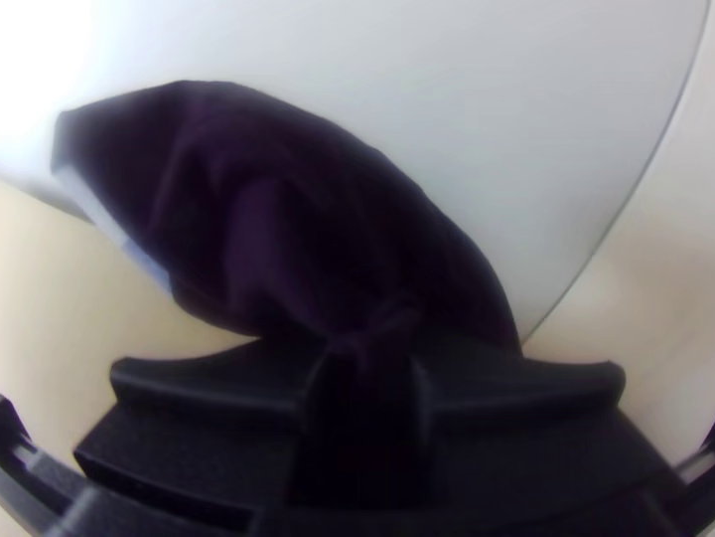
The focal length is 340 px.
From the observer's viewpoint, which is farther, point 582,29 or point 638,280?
point 638,280

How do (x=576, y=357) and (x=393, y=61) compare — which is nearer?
(x=393, y=61)

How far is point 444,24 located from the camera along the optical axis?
334mm

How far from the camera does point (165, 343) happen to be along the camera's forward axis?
428 millimetres

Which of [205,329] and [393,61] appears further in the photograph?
[205,329]

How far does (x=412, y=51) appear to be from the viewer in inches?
14.40

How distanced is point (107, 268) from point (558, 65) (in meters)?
0.775

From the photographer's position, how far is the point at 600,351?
50.0 centimetres

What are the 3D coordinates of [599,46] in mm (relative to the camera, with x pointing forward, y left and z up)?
(303, -334, 294)

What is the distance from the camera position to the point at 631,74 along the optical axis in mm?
315

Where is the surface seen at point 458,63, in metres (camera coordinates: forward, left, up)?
(0.367, -0.129, 0.261)

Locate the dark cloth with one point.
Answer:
(289, 218)

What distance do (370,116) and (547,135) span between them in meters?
0.261

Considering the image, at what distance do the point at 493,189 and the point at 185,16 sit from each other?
54.1cm

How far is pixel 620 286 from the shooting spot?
18.45 inches

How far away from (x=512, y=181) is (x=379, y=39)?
287 mm

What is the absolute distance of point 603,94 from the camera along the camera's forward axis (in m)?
0.350

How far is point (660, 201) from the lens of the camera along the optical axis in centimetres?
38.1
